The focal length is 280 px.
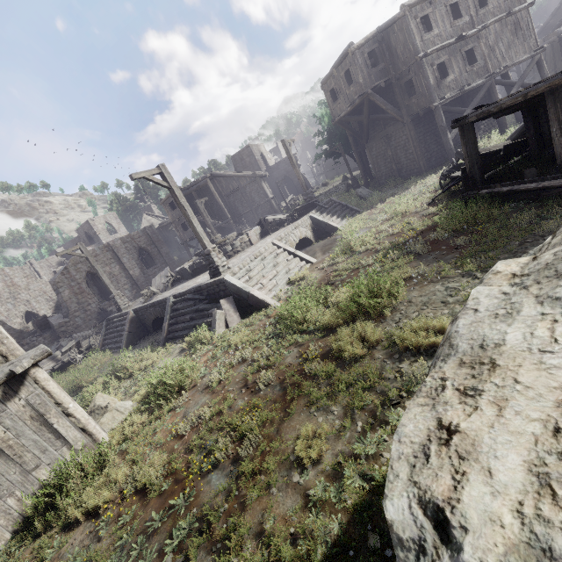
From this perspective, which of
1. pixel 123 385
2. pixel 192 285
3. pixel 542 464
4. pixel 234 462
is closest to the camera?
pixel 542 464

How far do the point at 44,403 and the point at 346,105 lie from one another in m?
23.8

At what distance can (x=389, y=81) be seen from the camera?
1880 cm

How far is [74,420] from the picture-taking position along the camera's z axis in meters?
6.30

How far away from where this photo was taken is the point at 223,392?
638cm

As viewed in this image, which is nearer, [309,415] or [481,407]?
[481,407]

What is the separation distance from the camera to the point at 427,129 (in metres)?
19.9

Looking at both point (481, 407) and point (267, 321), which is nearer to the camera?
point (481, 407)

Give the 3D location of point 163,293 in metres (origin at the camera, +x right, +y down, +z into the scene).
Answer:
(-6.67, 0.72, 15.99)

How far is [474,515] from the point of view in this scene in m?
1.08

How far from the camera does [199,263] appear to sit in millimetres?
15758

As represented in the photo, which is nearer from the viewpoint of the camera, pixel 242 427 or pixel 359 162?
pixel 242 427

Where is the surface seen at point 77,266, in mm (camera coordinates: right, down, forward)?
(-21681, -1545, 29969)

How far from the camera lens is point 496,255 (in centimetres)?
612

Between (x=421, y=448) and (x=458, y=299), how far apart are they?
4795mm

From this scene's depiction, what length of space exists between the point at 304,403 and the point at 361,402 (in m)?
1.10

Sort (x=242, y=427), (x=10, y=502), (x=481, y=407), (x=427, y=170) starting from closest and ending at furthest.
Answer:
(x=481, y=407), (x=242, y=427), (x=10, y=502), (x=427, y=170)

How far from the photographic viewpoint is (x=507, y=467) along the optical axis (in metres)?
1.14

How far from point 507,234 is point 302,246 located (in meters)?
10.9

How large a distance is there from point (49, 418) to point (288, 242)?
11.1 metres

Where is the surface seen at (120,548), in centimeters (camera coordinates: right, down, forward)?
(-226, 377, 396)

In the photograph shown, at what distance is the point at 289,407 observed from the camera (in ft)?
16.1

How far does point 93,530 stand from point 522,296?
6610mm
